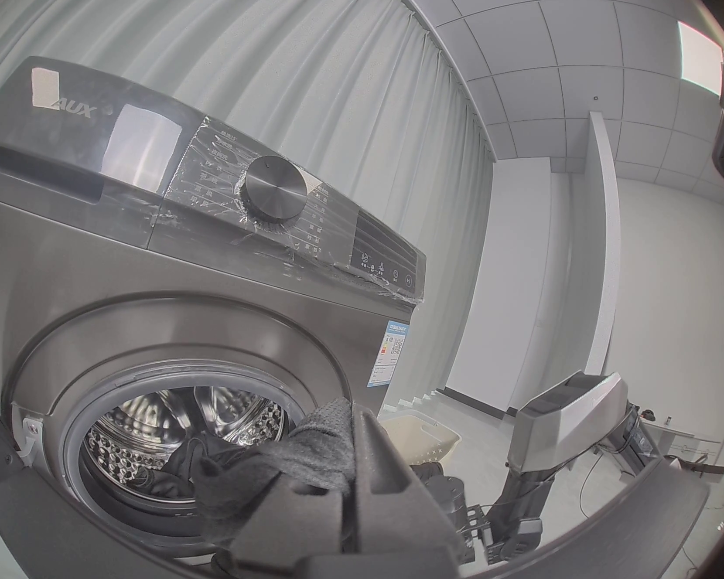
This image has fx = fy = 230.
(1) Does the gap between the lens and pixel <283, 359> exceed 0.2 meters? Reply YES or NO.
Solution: YES
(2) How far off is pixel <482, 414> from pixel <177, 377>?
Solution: Roughly 2.561 meters
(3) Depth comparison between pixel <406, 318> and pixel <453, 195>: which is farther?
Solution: Pixel <453, 195>
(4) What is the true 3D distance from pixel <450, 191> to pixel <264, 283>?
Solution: Roughly 1.792 meters
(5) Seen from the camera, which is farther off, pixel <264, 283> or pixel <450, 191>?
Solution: Pixel <450, 191>
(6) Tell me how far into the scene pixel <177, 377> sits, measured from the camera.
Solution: Roughly 0.155 meters
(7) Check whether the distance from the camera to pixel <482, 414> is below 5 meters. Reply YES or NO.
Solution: YES
